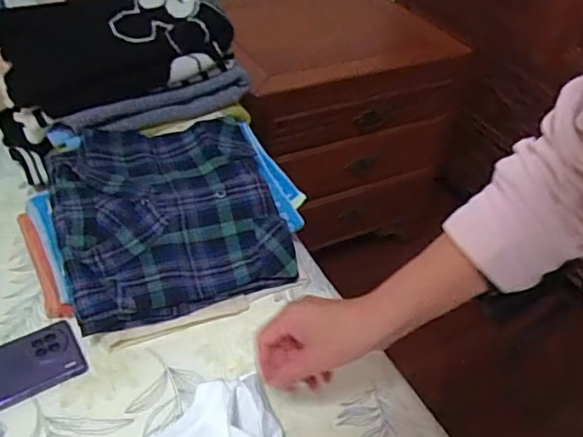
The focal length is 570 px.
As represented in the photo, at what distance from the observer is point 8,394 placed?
1.948ft

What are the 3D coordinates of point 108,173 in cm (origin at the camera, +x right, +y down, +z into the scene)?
(-24.5, -6.1, 76.3)

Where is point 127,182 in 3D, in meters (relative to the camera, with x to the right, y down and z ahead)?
(-0.217, -0.048, 0.759)

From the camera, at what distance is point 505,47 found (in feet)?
4.536

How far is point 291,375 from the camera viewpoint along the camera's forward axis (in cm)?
50.6

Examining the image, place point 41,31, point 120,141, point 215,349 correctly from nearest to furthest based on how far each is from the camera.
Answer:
point 215,349
point 120,141
point 41,31

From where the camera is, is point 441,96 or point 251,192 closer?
point 251,192

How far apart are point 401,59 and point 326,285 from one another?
2.502 ft

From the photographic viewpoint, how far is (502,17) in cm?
138.7

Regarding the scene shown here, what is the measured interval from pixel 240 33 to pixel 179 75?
724 millimetres

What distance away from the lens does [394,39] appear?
1.402 metres

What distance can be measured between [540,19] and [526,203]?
105.5 centimetres

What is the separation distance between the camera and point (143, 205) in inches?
28.20

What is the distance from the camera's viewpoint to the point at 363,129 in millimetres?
1284

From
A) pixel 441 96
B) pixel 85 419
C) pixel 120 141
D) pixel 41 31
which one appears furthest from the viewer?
pixel 441 96

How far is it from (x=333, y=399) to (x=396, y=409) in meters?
0.067

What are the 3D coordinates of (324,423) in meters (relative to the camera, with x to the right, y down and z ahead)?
(0.033, 0.209, 0.581)

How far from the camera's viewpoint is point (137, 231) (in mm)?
688

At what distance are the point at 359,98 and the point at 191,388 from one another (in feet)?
2.595

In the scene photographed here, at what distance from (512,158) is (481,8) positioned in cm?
113.0

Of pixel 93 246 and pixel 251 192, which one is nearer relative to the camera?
pixel 93 246

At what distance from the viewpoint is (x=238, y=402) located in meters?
0.544

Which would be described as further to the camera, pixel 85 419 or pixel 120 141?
pixel 120 141
